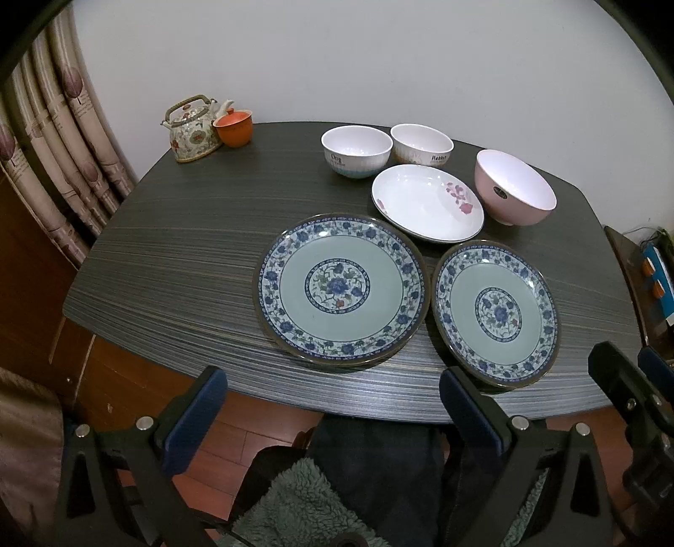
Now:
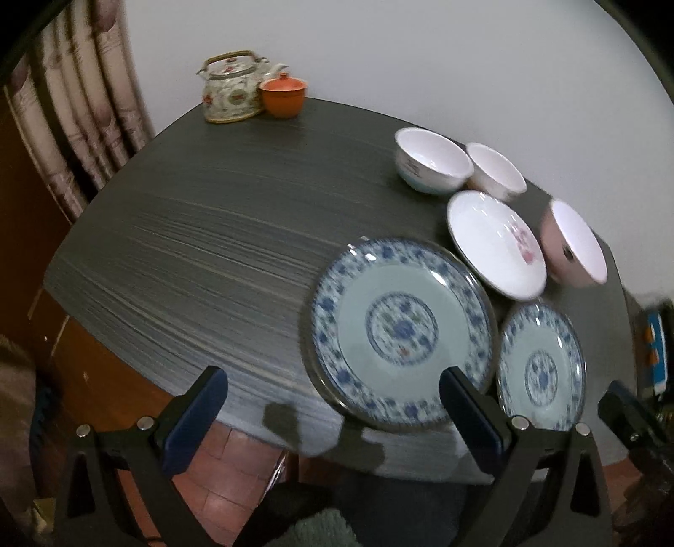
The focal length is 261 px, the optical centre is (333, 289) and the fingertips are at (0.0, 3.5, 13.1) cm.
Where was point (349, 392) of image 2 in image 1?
[291, 337]
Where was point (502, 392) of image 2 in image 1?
[444, 327]
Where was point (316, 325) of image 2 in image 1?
[262, 291]
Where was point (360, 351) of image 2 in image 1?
[300, 306]
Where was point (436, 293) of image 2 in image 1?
[366, 252]
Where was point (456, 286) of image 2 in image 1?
[384, 244]
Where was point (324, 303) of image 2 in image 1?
[269, 275]
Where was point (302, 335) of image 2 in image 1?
[254, 302]
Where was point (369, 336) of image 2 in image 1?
[307, 295]
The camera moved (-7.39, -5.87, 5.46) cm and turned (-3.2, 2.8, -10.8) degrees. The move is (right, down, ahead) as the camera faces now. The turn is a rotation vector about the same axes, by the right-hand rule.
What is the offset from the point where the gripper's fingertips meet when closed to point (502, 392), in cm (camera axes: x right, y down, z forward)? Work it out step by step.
Same point in image 1: (444, 327)
Lens distortion: too large to triangulate
Depth by eye ≈ 20.2 cm
Right of the camera ≈ 16.6 cm
Down from the camera ≈ 10.2 cm
Offset = (right, down, depth) - fingertips = (16.6, 10.2, 20.2) - (0.0, 3.5, 13.1) = (16.6, 6.7, 7.1) cm
Would closing now pinch that exact spot? no
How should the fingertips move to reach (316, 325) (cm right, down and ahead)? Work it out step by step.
Same point in image 1: (262, 291)
Lens distortion: small
Corrected for the turn = (262, 291) rotated by (3.2, -2.8, 10.8) degrees = (250, 262)
Parallax in x = 250 - 316 = -66 px
Pixels from centre = 250 - 333 = -83 px
Depth = (focal length × move right - pixels from centre × move ahead) / parallax = (261 × (-7.39) - (-83) × 5.46) / (-66) = (-1928.79 - (-453.18)) / (-66) = -1475.61 / (-66) = 22.4 cm
Right of the camera = (x - centre x) × depth / focal length = (316 - 333) × 22.4 / 261 = -1.5 cm
Down from the camera = (y - centre y) × depth / focal length = (325 - 289) × 22.4 / 261 = 3.1 cm
Offset = (right, down, depth) - fingertips = (-1.5, 3.1, 22.4) - (0.0, 3.5, 13.1) = (-1.5, -0.4, 9.3) cm
Would closing now pinch that exact spot? no
